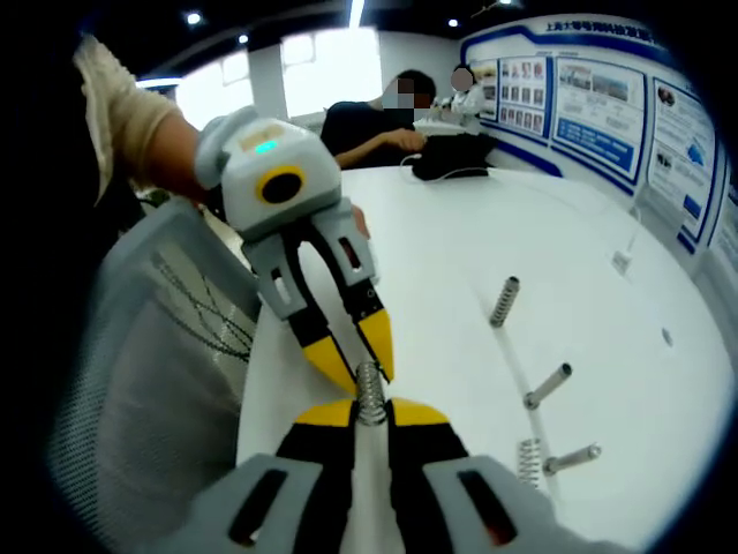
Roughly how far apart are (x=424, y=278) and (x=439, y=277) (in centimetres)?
1.9

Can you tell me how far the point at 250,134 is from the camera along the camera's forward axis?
10.4cm

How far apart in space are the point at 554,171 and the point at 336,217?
3.001 m

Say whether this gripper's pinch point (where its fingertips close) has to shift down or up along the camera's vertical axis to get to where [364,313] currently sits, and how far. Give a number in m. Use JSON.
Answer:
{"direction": "up", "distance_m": 0.044}

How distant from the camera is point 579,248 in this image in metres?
0.321

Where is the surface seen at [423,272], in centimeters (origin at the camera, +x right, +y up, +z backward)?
(6.2, 1.5, -29.1)

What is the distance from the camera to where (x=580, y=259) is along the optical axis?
29.9 cm

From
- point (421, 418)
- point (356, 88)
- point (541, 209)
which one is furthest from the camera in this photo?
point (356, 88)

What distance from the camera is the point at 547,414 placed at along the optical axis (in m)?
0.147

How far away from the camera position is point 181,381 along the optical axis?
0.555ft

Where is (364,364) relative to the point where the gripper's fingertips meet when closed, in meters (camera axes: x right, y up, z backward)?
(-0.009, 0.010, -0.028)

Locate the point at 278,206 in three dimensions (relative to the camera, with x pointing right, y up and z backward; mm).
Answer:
(-55, 46, -129)

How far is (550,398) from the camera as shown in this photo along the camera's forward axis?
0.515 ft

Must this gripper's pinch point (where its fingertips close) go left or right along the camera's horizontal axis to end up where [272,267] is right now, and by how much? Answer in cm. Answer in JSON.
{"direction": "left", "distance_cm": 7.0}

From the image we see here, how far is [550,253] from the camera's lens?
1.025 feet

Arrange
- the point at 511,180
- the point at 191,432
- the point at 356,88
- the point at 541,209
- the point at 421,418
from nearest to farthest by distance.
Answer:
the point at 421,418 < the point at 191,432 < the point at 541,209 < the point at 511,180 < the point at 356,88

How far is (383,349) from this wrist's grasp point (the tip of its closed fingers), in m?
0.034

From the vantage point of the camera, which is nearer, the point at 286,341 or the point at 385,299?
the point at 286,341

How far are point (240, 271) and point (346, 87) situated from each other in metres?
4.602

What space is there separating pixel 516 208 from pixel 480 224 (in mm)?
143

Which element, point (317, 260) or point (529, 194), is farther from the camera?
point (529, 194)

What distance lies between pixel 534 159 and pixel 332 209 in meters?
3.252

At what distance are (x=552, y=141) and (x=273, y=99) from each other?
4.422m

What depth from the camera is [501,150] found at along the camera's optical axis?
2.839 m

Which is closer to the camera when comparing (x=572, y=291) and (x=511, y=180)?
(x=572, y=291)

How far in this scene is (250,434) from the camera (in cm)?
15.3

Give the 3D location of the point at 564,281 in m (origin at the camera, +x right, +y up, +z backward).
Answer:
(0.270, 0.006, -0.264)
